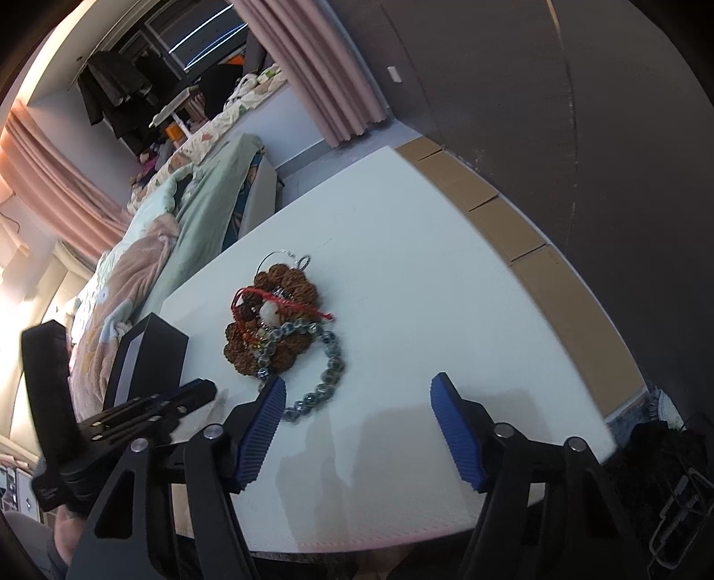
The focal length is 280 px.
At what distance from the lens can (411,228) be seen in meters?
0.205

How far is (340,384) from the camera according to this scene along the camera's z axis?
0.539ft

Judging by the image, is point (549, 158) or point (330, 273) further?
point (549, 158)

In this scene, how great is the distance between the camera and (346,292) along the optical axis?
204mm

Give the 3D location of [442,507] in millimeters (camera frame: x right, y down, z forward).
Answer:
(40, 93, 97)

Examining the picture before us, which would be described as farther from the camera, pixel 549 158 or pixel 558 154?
pixel 549 158

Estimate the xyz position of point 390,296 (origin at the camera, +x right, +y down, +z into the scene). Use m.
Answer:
(0.022, -0.006, 0.182)

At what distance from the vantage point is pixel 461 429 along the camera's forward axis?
83 millimetres

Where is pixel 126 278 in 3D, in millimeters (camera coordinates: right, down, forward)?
(-576, -68, 504)

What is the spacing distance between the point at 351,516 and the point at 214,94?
88.50 inches

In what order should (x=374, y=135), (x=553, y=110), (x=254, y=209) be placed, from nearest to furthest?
1. (x=553, y=110)
2. (x=254, y=209)
3. (x=374, y=135)

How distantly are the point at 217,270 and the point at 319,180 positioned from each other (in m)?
1.246

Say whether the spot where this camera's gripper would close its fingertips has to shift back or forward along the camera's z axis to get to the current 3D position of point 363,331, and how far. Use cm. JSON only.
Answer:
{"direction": "forward", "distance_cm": 4.8}

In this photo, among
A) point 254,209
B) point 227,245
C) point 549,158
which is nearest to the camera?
point 549,158

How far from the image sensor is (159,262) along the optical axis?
1.792 ft

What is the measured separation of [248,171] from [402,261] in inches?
48.73

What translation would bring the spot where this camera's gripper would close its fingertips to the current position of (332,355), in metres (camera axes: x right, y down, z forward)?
(-0.017, -0.004, 0.045)

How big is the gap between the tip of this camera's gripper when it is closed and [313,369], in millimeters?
60

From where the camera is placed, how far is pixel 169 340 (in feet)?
0.855

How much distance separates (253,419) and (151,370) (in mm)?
232

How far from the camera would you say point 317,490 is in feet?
0.429

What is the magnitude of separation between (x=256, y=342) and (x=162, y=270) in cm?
54.3

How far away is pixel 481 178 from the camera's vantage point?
2.772 feet

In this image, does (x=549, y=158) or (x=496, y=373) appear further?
(x=549, y=158)

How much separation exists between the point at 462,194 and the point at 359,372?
0.881 meters

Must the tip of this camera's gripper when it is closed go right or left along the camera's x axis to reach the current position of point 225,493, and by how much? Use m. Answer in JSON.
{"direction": "left", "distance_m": 0.034}

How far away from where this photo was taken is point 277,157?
1.580 meters
